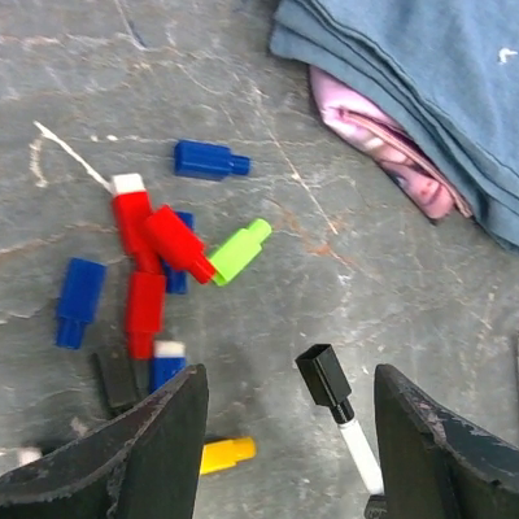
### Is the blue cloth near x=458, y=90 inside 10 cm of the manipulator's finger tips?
no

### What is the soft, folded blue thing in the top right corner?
A folded cloth.

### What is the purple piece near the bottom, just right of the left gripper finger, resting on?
That piece is yellow, not purple; it's on a grey surface.

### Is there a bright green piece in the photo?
Yes, there is.

